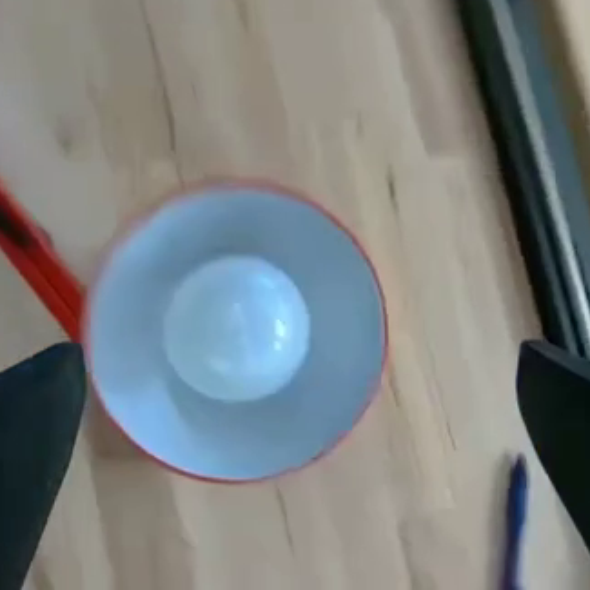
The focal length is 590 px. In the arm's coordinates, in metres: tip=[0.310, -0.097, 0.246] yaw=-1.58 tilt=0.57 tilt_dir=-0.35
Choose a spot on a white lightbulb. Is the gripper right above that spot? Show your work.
White lightbulb: pixel (236, 327)
Going straight down, the gripper lands at: (206, 365)
Offset right in the picture ≈ 0.011 m
Offset up in the picture ≈ 0.014 m
Picture right, in the arm's axes = (cos(yaw), sin(yaw)) = (cos(-1.58), sin(-1.58)) = (-0.009, -1.000)
Picture up, in the arm's axes = (-sin(yaw), cos(yaw)) = (1.000, -0.009)
Move = offset right × picture right + offset up × picture up = 0.011 × (-0.009, -1.000) + 0.014 × (1.000, -0.009) = (0.014, -0.011) m
New position = tip + move = (0.310, -0.097) + (0.014, -0.011) = (0.324, -0.108) m
Distance to move = √(0.014² + (-0.011)²) = 0.018 m
Lined up (within 0.02 m)? 0.018 < 0.02, so yes
